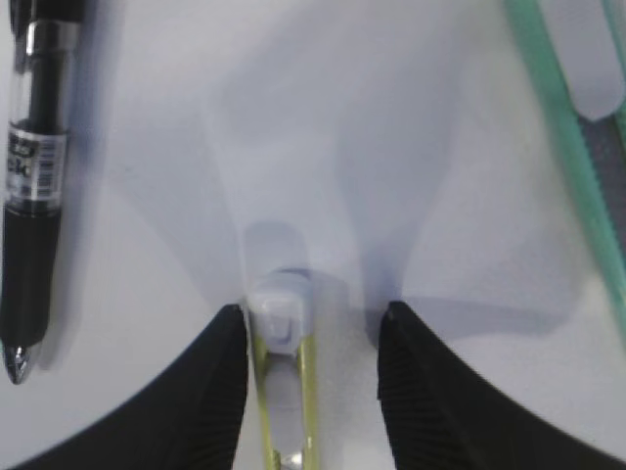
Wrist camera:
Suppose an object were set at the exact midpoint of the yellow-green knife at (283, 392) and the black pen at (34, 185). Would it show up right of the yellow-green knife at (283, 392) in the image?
No.
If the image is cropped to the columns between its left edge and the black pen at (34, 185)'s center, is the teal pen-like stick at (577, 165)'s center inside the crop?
No.
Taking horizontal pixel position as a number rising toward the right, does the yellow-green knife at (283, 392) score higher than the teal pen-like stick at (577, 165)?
No.
